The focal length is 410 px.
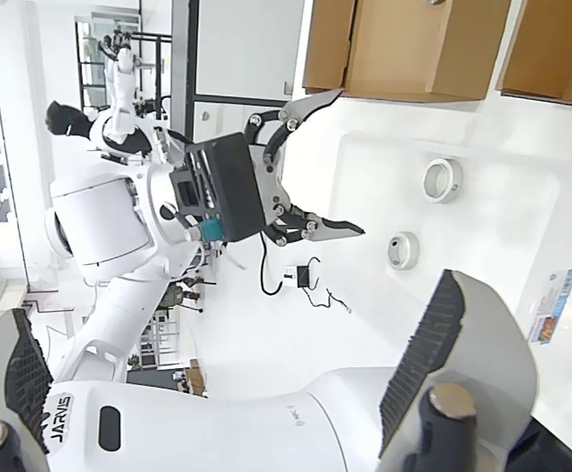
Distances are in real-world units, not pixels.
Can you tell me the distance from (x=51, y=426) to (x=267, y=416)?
9.75 inches

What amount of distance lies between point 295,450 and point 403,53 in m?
0.516

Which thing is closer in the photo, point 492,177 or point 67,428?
point 67,428

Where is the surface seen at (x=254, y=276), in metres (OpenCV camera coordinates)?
(-0.287, 0.317, 3.131)

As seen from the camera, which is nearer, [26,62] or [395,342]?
[395,342]

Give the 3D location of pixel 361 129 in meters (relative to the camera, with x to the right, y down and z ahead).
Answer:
(0.107, -0.160, 0.663)

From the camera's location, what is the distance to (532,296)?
388mm

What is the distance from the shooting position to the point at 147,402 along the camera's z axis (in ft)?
1.504

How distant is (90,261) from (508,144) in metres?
0.417

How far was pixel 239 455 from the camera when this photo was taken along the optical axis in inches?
16.88

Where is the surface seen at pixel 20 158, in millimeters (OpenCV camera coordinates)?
(-3593, -1056, 5246)

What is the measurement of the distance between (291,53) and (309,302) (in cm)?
147.4

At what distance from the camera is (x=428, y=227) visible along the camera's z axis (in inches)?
20.44

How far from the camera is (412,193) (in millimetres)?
550

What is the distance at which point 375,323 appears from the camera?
2.027 ft

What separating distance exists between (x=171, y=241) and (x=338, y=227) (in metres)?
0.151

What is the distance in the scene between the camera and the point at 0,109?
16.480 ft

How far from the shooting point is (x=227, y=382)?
3.809 metres

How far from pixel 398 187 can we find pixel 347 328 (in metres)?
1.487

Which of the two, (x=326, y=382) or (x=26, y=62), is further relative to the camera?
(x=26, y=62)

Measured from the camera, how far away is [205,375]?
441.0 cm

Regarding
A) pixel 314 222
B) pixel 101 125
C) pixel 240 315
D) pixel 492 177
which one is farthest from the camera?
pixel 240 315

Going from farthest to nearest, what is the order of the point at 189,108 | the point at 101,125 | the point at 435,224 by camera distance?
1. the point at 101,125
2. the point at 189,108
3. the point at 435,224
